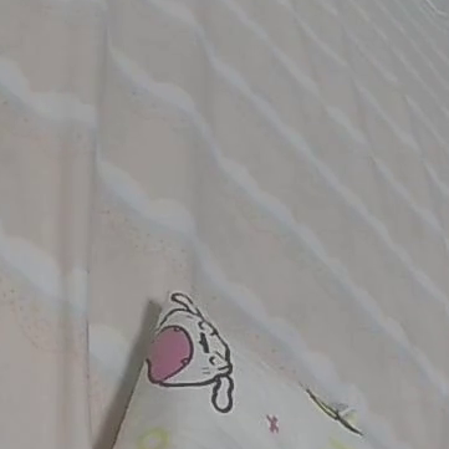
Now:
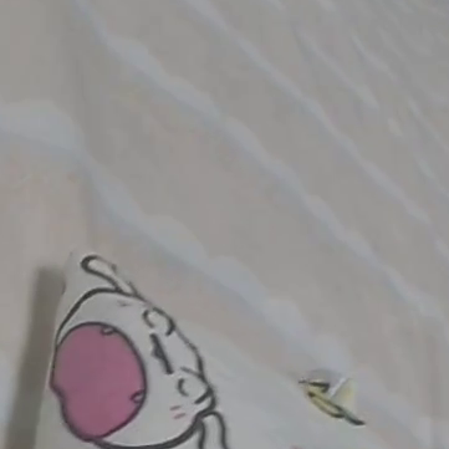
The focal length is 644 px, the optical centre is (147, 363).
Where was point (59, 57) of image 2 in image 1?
[185, 175]
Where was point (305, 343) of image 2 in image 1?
[331, 386]
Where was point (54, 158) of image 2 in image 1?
[174, 239]
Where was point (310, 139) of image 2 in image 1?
[366, 248]
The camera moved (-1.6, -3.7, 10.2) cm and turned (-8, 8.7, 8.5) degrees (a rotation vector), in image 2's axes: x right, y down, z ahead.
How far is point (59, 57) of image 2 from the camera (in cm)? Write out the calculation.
Same point in image 1: (185, 175)
Lens distortion: too large to triangulate
Estimated depth ≈ 19.7 cm
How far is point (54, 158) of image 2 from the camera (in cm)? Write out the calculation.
Same point in image 1: (174, 239)
Lens distortion: too large to triangulate
Estimated depth ≈ 18.0 cm
